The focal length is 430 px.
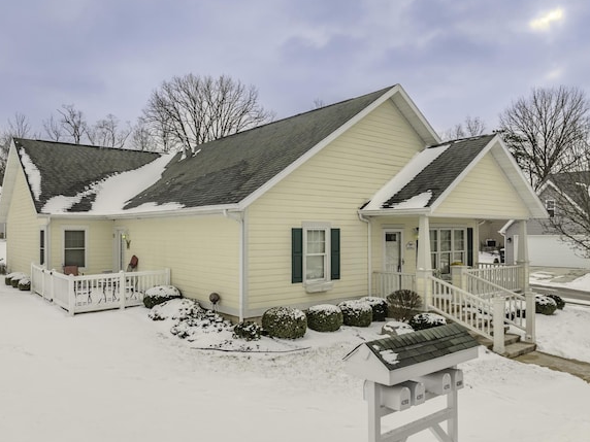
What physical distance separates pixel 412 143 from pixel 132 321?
1056cm

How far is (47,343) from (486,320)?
11073 mm

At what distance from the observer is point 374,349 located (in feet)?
13.4

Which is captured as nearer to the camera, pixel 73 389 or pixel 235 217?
pixel 73 389

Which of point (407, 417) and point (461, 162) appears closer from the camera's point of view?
point (407, 417)

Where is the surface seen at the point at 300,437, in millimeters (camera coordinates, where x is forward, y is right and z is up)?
(5497, 72, -2778)

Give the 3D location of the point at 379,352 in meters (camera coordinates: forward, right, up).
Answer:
(4.06, 0.79, -1.25)

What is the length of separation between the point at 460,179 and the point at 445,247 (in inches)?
135

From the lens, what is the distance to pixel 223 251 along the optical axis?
11.4m

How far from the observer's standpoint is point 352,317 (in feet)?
38.0

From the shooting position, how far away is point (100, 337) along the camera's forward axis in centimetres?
985

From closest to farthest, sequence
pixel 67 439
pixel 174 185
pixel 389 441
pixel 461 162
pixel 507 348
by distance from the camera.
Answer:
pixel 389 441
pixel 67 439
pixel 507 348
pixel 461 162
pixel 174 185

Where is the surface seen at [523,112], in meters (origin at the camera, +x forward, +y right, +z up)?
(40.40, 21.20, 10.05)

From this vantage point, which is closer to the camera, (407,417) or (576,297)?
(407,417)

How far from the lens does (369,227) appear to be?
13.5 m

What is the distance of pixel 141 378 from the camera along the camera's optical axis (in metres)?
7.54

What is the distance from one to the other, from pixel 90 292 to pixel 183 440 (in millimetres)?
8300

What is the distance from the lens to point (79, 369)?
25.6 feet

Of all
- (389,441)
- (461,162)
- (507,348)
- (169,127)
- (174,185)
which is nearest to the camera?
(389,441)

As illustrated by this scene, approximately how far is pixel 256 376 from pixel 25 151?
636 inches

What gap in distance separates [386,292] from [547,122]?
34414mm

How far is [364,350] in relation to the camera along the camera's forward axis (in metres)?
4.13

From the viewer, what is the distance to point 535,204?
15134mm
